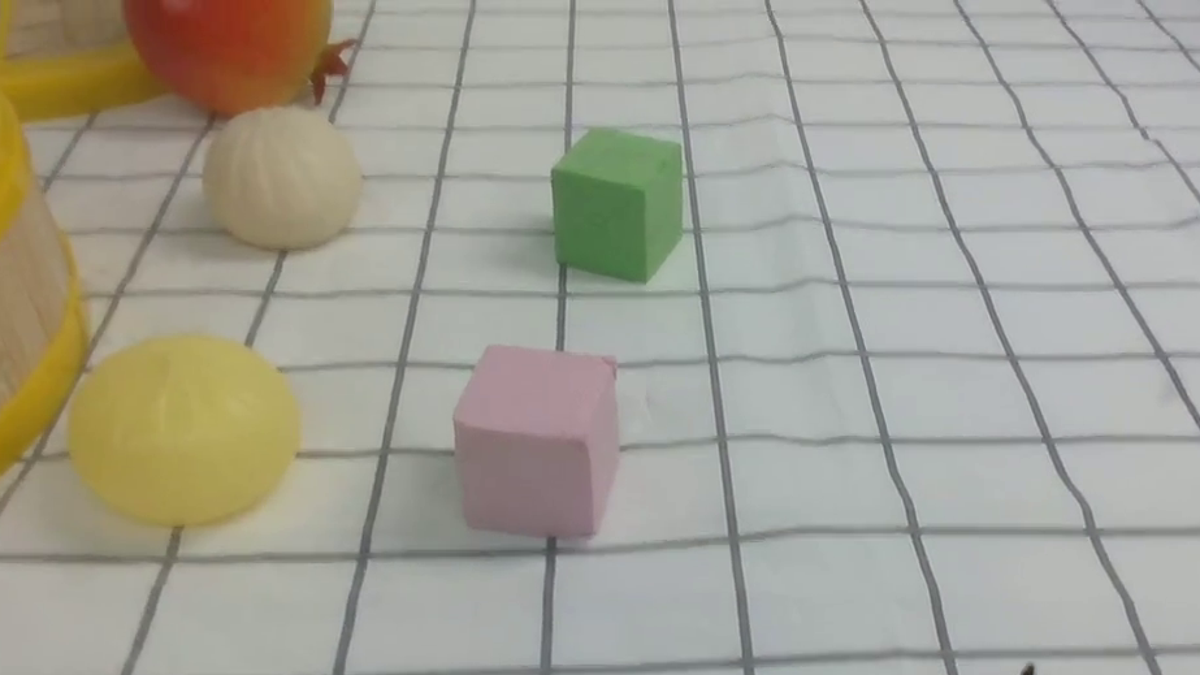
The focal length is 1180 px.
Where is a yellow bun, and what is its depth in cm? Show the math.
Pixel: (183, 437)
Endpoints: (183, 336), (183, 524)
Span in the image = 524 - 336 = 188 px
True span ≈ 4.8 cm
Distance from the camera = focal length × true span / span in the image = 1180 × 4.8 / 188 = 30.1 cm
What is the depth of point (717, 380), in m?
0.360
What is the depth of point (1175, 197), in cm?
44.1
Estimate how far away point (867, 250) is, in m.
0.416
